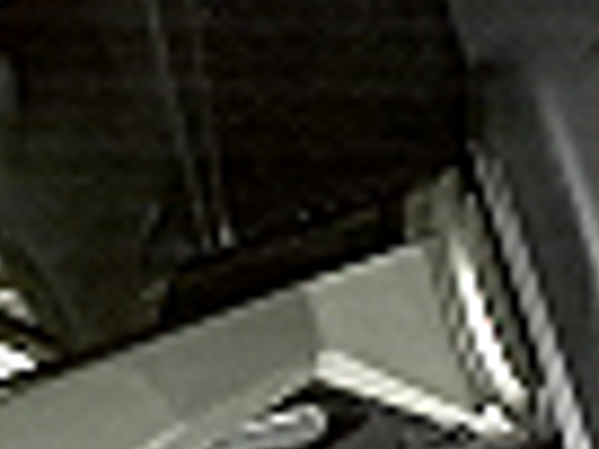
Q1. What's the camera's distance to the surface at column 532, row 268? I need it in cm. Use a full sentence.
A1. The camera is separated from the surface at column 532, row 268 by 37.7 cm.

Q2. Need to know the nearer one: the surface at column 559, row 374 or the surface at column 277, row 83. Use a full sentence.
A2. Of the two, the surface at column 559, row 374 and the surface at column 277, row 83, the one nearest the camera is the surface at column 559, row 374.

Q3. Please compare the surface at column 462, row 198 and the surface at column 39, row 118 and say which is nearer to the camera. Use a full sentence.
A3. Between the surface at column 39, row 118 and the surface at column 462, row 198, the nearer to the camera turns out to be the surface at column 462, row 198.

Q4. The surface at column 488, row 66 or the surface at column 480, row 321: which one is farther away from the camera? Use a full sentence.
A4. Between the surface at column 480, row 321 and the surface at column 488, row 66, the one that lies farther from the camera is the surface at column 488, row 66.

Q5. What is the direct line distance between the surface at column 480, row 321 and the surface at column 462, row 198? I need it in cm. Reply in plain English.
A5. Straight-line distance, the surface at column 480, row 321 to the surface at column 462, row 198: 5.7 cm.

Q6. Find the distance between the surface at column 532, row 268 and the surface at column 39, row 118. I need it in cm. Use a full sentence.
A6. The distance separating the surface at column 532, row 268 and the surface at column 39, row 118 is roughly 35.3 cm.

